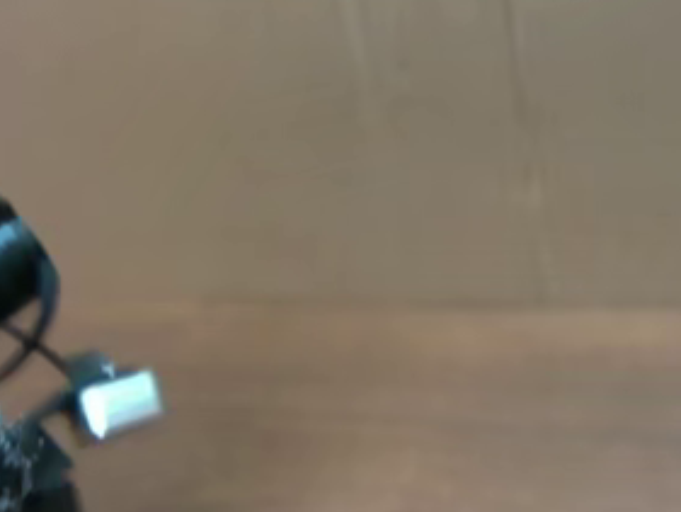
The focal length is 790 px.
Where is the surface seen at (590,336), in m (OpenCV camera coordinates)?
(0.206, 0.065, 0.641)

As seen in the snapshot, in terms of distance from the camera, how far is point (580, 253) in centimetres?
66.4

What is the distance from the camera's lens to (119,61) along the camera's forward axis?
2.557 ft

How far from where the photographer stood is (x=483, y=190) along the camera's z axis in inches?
26.64

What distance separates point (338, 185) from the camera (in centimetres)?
73.8

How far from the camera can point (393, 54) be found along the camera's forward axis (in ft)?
2.145

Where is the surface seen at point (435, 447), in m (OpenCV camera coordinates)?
(0.069, 0.137, 0.578)

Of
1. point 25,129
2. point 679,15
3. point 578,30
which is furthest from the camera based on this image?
point 25,129

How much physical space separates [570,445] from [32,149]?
0.652 meters

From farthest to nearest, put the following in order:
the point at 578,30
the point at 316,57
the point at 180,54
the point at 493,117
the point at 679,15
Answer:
the point at 180,54 > the point at 316,57 > the point at 493,117 > the point at 578,30 > the point at 679,15

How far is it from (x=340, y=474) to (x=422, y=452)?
2.39 inches

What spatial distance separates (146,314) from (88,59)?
0.274m

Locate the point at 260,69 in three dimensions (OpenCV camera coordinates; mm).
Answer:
(-72, -171, 716)

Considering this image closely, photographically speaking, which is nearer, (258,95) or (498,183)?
(498,183)

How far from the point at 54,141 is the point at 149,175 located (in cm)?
12.2

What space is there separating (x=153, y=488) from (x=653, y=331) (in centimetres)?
40.6

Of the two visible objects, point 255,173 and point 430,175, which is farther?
point 255,173

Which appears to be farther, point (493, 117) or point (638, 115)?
point (493, 117)

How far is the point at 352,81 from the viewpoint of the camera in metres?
0.681

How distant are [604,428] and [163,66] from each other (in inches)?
20.19

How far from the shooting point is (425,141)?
0.679 m

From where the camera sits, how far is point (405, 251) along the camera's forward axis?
2.428 feet

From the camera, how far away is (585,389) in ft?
1.927
